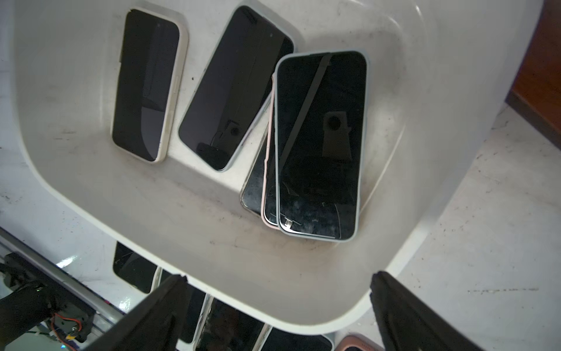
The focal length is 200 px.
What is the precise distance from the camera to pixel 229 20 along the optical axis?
19.2 centimetres

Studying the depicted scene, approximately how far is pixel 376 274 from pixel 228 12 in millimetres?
242

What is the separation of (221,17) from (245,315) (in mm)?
325

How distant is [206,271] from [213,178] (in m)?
0.097

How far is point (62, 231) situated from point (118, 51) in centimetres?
29.2

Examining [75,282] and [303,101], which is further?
[75,282]

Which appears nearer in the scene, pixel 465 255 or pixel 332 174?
pixel 332 174

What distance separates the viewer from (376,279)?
9.3 centimetres

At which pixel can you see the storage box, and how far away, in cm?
[212,249], 20.0 cm

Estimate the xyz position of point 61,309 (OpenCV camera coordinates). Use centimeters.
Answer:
(-37.1, 22.1, 33.9)

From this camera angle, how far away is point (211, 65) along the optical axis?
0.204 metres

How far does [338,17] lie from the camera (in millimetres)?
176

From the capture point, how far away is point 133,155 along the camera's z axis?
0.799ft

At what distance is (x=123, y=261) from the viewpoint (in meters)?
0.284

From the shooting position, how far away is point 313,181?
0.174 m

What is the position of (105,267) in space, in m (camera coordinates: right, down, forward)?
(-0.274, 0.142, 0.313)

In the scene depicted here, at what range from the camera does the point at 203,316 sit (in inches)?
10.66

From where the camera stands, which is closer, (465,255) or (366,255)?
(366,255)
